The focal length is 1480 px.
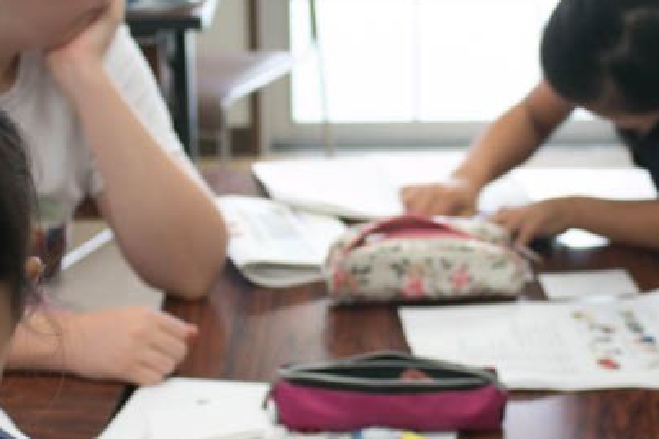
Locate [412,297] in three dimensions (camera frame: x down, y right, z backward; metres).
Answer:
(0.10, 0.10, -1.86)

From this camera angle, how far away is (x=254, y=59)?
12.9 feet

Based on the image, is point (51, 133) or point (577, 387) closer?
point (577, 387)

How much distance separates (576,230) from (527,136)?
0.33 meters

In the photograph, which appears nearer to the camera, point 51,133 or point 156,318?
point 156,318

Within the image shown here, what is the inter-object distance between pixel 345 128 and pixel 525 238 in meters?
2.85

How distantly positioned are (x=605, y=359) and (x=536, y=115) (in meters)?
0.82

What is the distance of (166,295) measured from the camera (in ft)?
6.35

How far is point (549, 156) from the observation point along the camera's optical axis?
4.84m

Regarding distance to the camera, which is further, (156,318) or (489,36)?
(489,36)

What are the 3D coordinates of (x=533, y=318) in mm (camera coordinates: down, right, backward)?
(122, 251, -1813)

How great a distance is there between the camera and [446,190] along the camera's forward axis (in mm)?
2213

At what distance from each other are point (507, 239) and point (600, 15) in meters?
0.33

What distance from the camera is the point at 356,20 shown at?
4872 millimetres

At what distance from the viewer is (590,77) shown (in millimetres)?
2014

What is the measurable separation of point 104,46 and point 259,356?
1.89 ft

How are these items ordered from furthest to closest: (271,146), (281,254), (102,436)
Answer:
(271,146) > (281,254) > (102,436)

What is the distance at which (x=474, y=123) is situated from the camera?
487 centimetres

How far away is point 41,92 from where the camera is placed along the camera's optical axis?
211 cm

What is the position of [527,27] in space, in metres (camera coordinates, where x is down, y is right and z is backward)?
(-0.64, 0.65, -4.89)

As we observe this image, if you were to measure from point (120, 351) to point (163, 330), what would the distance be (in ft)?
0.20

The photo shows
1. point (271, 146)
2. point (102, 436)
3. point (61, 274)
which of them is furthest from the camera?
point (271, 146)

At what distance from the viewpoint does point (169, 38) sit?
308cm
